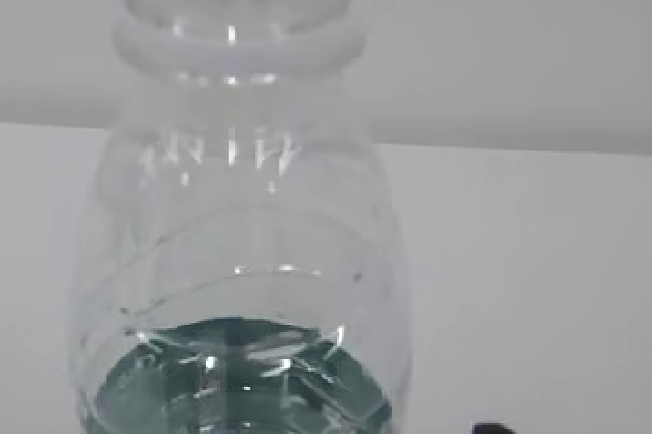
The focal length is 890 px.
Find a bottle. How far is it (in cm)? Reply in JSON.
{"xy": [243, 148], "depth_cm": 39.8}
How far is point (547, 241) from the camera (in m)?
0.338
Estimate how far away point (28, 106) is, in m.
0.451
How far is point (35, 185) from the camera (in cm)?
37.6
